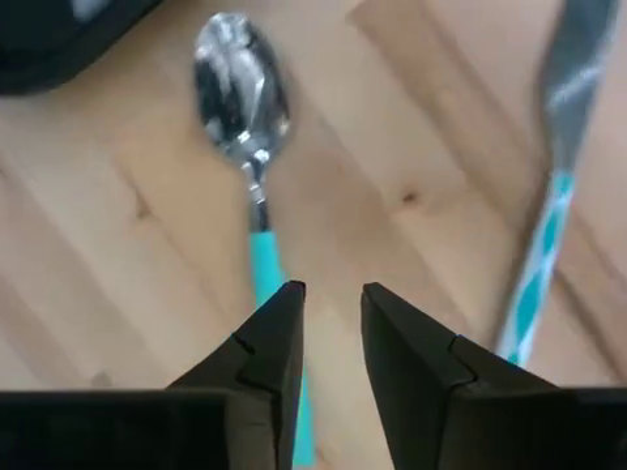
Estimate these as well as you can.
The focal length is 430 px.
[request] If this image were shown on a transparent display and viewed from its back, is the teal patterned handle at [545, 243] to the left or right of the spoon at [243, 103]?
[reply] left
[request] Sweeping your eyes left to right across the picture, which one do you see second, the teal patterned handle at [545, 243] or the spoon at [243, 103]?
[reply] the teal patterned handle
